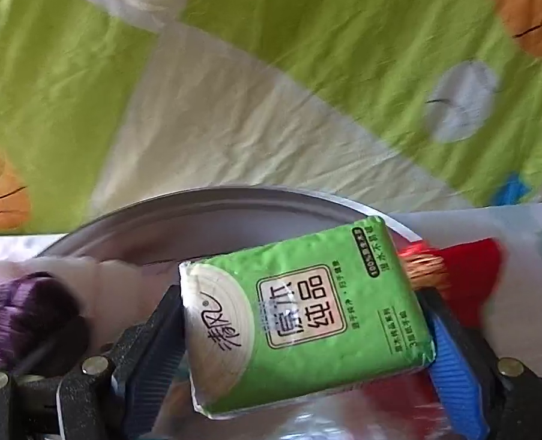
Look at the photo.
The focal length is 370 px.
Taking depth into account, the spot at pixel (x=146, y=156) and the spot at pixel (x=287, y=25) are 15.6 cm apart.
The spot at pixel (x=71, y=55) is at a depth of 21.8 cm.
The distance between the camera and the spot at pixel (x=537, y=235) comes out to 25.3 cm.
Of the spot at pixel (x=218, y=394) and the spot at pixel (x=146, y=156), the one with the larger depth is the spot at pixel (x=146, y=156).
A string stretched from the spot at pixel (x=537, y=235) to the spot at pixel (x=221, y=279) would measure 27.9 cm.
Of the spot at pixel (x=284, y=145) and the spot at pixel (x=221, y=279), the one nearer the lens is the spot at pixel (x=221, y=279).
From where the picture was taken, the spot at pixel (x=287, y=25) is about 22.9 cm away.
